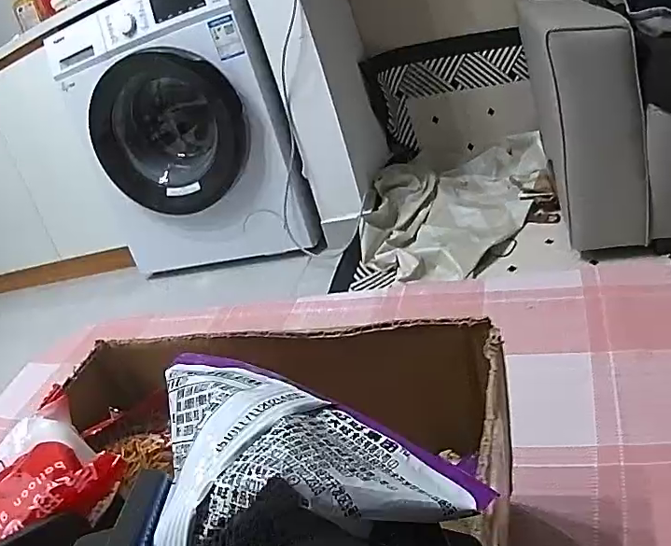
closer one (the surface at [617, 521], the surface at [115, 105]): the surface at [617, 521]
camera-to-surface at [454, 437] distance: 0.247 metres
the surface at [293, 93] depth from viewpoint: 1.718 metres
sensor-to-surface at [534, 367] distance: 0.353 metres
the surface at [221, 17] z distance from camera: 1.523 metres
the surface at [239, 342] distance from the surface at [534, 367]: 0.200 metres
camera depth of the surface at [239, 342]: 0.259 metres
